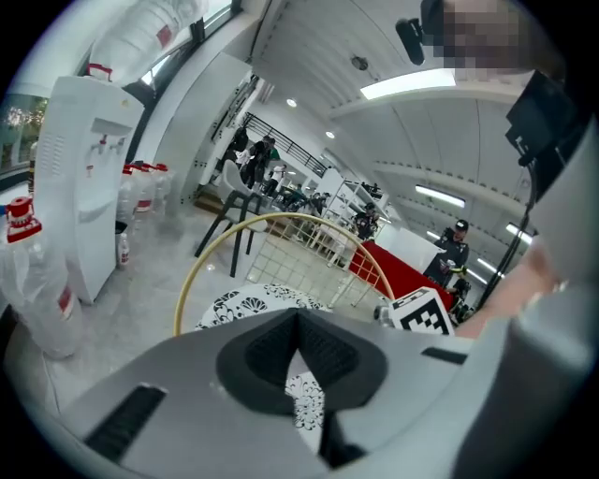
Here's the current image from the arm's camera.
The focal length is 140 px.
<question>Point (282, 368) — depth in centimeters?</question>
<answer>~8.1 centimetres</answer>
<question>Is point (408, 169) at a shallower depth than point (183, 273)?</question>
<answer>No</answer>
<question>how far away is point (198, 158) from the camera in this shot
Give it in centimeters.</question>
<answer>~128.0 centimetres</answer>
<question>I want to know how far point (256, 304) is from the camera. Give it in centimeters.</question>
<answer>~32.4 centimetres</answer>
